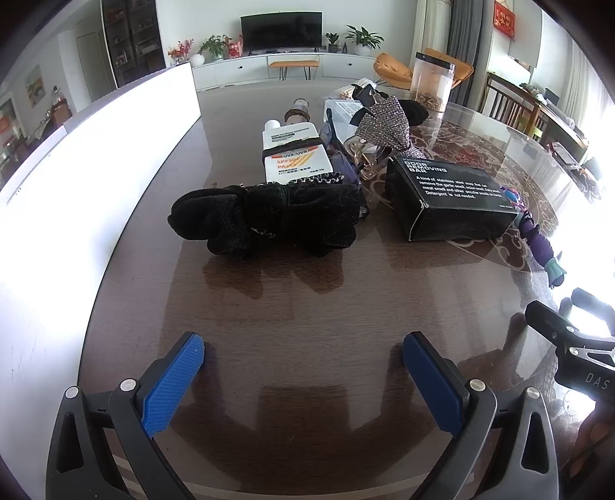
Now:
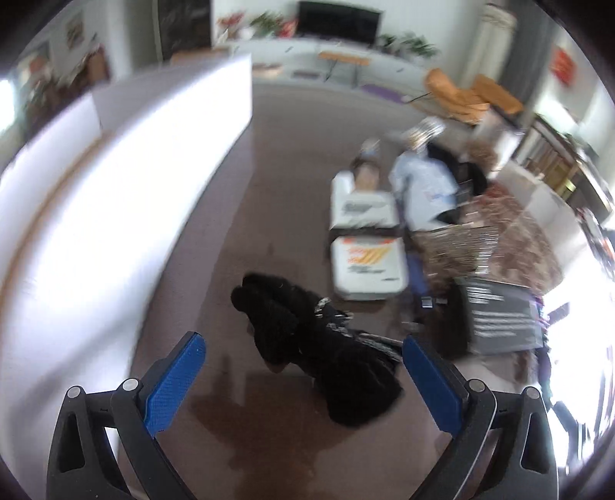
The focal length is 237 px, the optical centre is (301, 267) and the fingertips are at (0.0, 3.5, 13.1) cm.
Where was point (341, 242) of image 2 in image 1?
[271, 158]
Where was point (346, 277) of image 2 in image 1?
[277, 177]
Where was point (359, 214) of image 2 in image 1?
[285, 139]
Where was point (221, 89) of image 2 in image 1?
[166, 90]
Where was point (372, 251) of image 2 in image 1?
[299, 157]
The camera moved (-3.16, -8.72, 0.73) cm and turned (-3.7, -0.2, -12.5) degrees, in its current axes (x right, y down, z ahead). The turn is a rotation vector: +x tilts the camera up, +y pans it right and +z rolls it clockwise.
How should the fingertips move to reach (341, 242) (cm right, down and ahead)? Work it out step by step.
In image 1: (271, 158)
Lens distortion: too large to triangulate
Estimated depth ≈ 16.8 cm
Right of the camera = (x − centre x) × depth ÷ focal length = (341 − 301) × 16.8 ÷ 237 = 2.8 cm
Down from the camera = (y − centre y) × depth ÷ focal length = (242 − 267) × 16.8 ÷ 237 = -1.8 cm
From the fingertips = (right, down, depth) − fingertips = (2.8, -1.8, 16.8) − (0.0, 3.5, 13.1) = (2.8, -5.3, 3.7) cm
Between the fingers? no
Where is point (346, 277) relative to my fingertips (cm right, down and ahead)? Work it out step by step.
In image 1: (277, 177)
Lens distortion: small
Without the rotation = (277, 177) rotated by (3.7, 0.2, 12.5) degrees = (299, 156)
Parallax in y = 156 − 277 = -121 px
Pixels from centre = 156 − 267 = -111 px
Depth = (focal length × move down − pixels from centre × move ahead) ÷ parallax = (237 × (-8.72) − (-111) × 0.73) ÷ (-121) = (-2066.64 − (-81.03)) ÷ (-121) = -1985.61 ÷ (-121) = 16.4 cm
Right of the camera = (x − centre x) × depth ÷ focal length = (346 − 301) × 16.4 ÷ 237 = 3.1 cm
Down from the camera = (y − centre y) × depth ÷ focal length = (277 − 267) × 16.4 ÷ 237 = 0.7 cm
From the fingertips = (right, down, depth) − fingertips = (3.1, 0.7, 16.4) − (0.0, 3.5, 13.1) = (3.1, -2.8, 3.3) cm
Between the fingers? no
